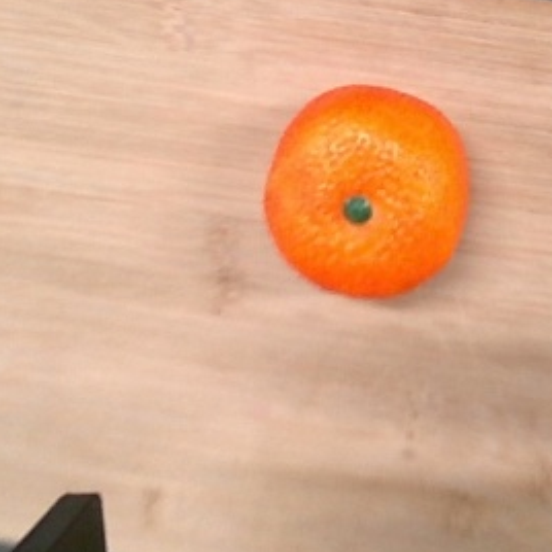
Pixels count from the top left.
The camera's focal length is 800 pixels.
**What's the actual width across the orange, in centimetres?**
6.1

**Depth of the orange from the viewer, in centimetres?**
23.5

